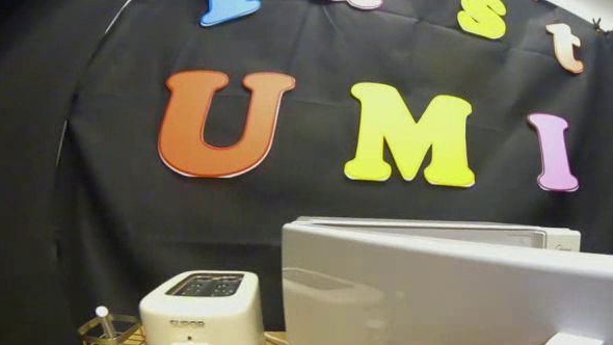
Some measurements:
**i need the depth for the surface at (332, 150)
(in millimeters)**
The depth is 754 mm.

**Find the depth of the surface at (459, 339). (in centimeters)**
It's roughly 12.8 cm from the lens.

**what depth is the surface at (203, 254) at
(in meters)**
I'd estimate 0.668 m.

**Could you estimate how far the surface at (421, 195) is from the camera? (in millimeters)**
Its depth is about 742 mm.

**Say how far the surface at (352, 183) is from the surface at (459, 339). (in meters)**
Around 0.619 m.

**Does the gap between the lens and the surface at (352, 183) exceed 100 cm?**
No.

